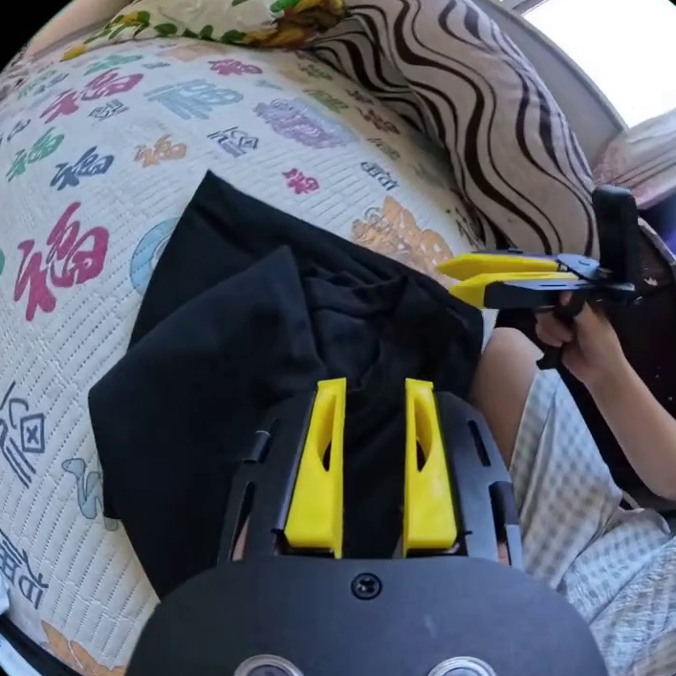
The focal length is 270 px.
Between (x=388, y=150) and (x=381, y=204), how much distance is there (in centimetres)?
27.2

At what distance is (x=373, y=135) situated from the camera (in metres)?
0.608

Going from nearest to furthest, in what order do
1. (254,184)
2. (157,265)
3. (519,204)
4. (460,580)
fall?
(460,580), (157,265), (254,184), (519,204)

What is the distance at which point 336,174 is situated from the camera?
17.57 inches

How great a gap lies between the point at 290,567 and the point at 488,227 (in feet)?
2.443

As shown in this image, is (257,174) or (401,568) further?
(257,174)

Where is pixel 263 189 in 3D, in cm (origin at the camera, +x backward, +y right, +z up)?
(-35.6, -11.2, 21.5)

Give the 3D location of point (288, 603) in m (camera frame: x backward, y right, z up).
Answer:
(-0.037, -0.013, -0.053)

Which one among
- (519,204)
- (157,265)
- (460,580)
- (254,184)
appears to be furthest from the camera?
(519,204)

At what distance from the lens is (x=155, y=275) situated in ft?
0.815

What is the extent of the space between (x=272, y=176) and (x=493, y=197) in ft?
1.684

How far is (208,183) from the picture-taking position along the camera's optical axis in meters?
0.293

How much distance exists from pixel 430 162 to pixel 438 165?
0.031 metres

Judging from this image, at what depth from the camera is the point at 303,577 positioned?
0.140ft

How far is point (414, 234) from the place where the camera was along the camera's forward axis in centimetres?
47.2

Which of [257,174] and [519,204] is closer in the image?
[257,174]

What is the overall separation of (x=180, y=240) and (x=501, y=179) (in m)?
0.669

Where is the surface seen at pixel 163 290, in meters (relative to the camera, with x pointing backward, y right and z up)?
(-0.247, -0.179, 0.053)

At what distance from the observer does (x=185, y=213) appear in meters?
0.283

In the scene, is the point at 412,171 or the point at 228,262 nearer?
the point at 228,262

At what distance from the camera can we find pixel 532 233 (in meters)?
0.518

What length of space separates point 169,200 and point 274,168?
0.171 meters

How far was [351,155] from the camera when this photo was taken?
0.505 m
